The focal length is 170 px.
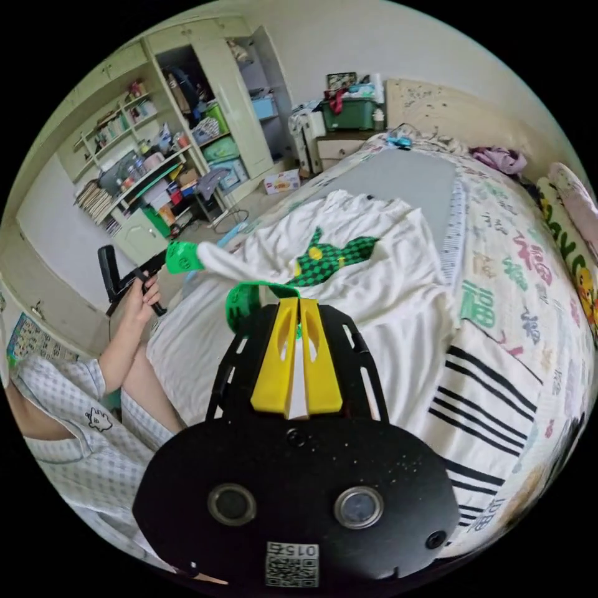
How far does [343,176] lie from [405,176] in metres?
0.307

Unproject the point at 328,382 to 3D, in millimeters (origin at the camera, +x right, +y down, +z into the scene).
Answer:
(13, 32, 66)

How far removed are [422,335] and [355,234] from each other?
0.326 m

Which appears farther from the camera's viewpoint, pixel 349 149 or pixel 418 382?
pixel 349 149

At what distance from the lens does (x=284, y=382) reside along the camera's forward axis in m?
0.066

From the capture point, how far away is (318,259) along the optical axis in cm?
45.1

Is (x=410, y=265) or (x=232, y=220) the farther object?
(x=232, y=220)

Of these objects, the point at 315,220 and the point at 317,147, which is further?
the point at 317,147

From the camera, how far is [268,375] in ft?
0.227

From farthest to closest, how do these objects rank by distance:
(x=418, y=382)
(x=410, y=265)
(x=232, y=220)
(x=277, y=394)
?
(x=232, y=220) → (x=410, y=265) → (x=418, y=382) → (x=277, y=394)

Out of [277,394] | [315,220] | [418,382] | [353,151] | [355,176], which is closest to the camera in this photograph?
[277,394]

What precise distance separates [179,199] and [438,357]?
2.919m

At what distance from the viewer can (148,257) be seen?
5.464 feet

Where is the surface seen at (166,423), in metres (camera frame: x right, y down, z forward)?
(-0.426, 0.392, 0.390)

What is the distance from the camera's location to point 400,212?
0.477 m

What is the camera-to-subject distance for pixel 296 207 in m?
0.639

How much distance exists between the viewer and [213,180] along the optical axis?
134.1cm

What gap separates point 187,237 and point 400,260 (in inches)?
102.54

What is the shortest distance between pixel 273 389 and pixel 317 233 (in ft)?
1.674

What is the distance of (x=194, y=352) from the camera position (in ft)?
1.295

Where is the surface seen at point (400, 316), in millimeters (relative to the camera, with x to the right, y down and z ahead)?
(208, 29, 317)

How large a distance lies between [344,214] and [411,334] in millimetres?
430

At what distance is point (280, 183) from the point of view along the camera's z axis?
1919 mm
